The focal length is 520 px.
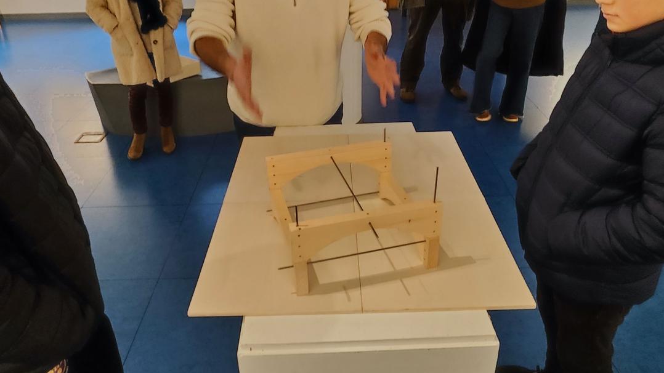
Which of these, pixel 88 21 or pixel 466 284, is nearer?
pixel 466 284

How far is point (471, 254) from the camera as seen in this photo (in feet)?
3.90

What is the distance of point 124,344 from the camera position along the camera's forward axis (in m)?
2.11

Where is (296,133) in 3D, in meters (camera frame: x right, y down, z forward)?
(-0.11, -0.18, 1.69)

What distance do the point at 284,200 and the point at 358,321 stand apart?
0.37 m

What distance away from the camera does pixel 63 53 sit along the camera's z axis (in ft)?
18.0

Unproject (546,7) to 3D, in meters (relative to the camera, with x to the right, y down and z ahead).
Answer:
(1.45, -1.22, 3.41)

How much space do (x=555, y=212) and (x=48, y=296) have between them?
1.08 m

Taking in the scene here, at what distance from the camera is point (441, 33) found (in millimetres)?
5798

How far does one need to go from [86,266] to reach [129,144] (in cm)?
268

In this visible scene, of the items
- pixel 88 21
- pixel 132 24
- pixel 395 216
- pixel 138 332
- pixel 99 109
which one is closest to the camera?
pixel 395 216

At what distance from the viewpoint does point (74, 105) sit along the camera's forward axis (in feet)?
13.9

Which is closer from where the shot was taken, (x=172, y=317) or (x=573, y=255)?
(x=573, y=255)

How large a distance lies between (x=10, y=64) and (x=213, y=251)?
511 cm

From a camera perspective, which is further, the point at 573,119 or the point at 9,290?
the point at 573,119

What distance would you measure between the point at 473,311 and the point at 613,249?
0.32 meters

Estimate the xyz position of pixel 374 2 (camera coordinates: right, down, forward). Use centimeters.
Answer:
(15, -65, 177)

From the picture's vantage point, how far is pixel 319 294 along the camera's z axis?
3.64 ft

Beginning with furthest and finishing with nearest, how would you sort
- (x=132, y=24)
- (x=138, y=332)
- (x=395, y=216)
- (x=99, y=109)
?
(x=99, y=109) > (x=132, y=24) > (x=138, y=332) > (x=395, y=216)

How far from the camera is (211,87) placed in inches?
138

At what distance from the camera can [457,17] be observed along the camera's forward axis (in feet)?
12.7

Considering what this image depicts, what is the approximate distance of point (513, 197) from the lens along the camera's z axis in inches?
116

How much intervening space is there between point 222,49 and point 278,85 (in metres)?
0.26
